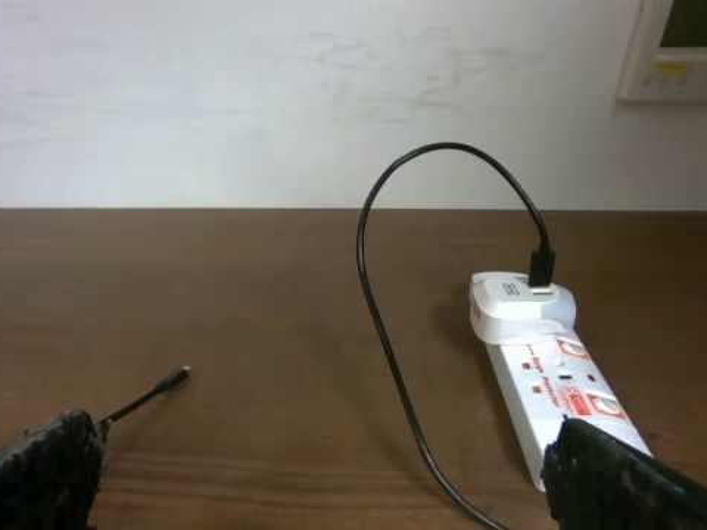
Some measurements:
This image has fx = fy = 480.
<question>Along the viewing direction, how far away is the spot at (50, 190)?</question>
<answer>606 mm</answer>
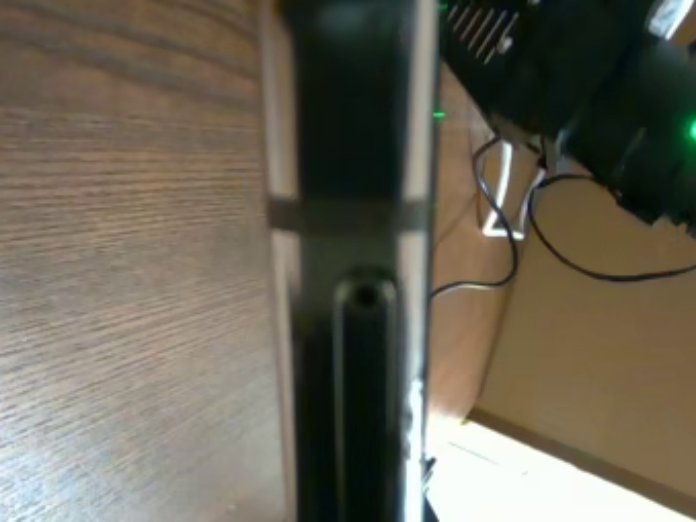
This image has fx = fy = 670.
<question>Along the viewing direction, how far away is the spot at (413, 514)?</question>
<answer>60 mm</answer>
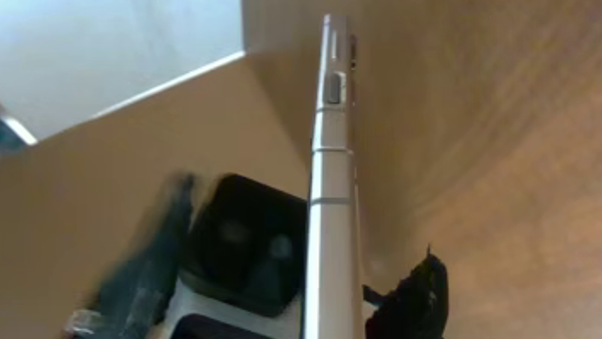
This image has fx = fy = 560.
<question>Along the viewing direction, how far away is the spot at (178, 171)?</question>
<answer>888 mm</answer>
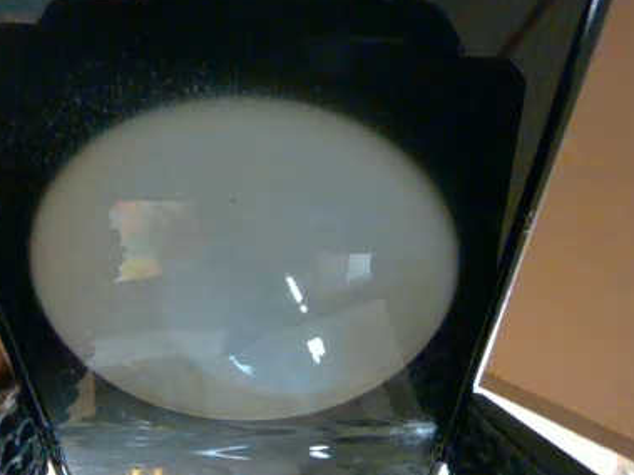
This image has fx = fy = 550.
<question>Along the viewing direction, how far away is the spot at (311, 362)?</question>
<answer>87 mm</answer>
